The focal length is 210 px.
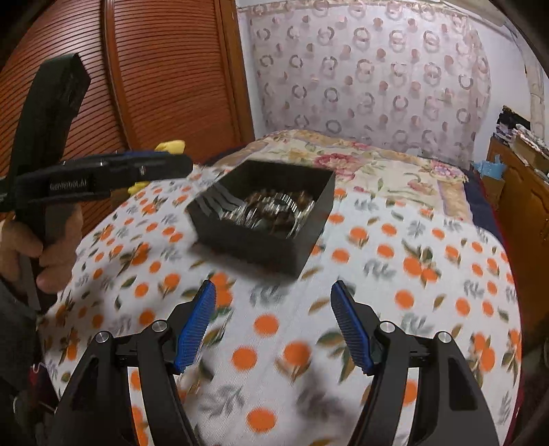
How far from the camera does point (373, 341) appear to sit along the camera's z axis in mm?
68

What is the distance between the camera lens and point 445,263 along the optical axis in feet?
0.589

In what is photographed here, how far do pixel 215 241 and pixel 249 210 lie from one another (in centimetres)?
5.8

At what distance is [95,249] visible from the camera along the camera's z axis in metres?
0.268

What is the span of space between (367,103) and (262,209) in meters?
1.888

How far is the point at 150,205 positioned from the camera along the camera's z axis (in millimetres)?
345

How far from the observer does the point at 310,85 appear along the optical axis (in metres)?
1.641

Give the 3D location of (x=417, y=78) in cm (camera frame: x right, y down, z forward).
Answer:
(121.6, -129.2, 110.1)

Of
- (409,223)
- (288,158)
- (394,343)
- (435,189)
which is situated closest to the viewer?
(394,343)

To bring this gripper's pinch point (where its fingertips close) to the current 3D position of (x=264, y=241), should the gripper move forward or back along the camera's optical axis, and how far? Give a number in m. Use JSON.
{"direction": "forward", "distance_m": 0.051}

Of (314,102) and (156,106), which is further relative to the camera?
(314,102)

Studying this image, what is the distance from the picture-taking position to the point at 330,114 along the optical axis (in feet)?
5.731

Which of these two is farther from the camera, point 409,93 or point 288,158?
point 409,93

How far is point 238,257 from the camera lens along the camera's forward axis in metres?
0.221

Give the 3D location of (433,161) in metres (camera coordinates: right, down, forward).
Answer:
(0.989, -0.434, 0.972)

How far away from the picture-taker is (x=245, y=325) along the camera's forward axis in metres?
0.167

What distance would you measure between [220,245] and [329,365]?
0.526ft

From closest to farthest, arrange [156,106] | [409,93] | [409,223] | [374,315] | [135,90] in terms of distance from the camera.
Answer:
[374,315], [409,223], [135,90], [156,106], [409,93]

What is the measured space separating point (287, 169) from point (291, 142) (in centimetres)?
104.5

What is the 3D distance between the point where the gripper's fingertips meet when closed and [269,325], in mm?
56

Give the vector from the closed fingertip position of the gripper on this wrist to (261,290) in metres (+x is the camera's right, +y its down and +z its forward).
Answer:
(-0.012, 0.019, 0.064)

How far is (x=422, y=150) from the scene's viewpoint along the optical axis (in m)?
1.483

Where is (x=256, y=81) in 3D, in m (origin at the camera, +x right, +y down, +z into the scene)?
(-0.179, -1.588, 1.828)

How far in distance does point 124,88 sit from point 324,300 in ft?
3.202

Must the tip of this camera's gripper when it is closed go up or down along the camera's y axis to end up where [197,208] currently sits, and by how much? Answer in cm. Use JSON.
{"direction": "up", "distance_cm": 6.2}

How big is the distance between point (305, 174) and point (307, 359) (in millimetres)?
207
